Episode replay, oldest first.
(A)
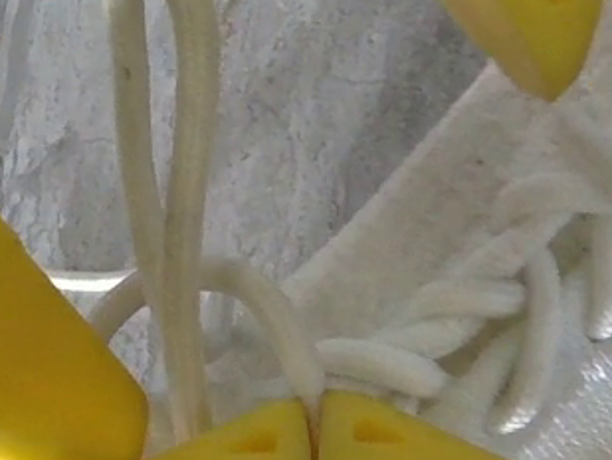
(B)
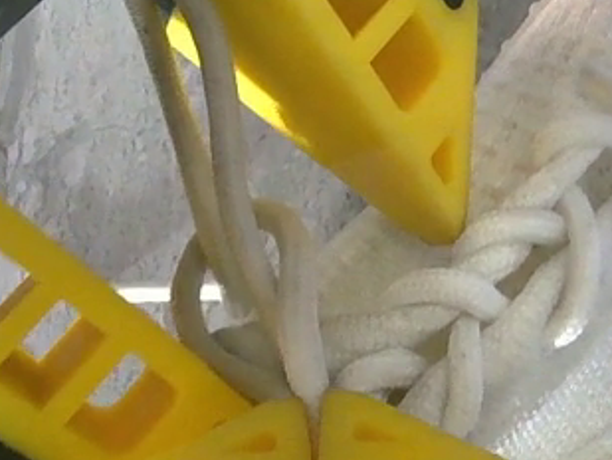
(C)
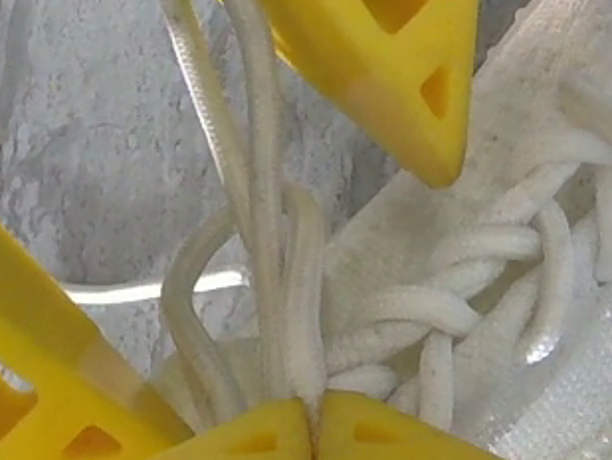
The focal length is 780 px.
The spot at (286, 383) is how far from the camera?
10.1 cm

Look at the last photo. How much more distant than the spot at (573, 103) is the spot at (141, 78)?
11.3 cm

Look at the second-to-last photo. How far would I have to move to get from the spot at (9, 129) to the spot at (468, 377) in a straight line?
20.5 cm

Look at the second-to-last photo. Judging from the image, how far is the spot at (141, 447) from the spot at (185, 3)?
5.6 cm

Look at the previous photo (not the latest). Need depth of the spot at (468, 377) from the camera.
11.1 cm

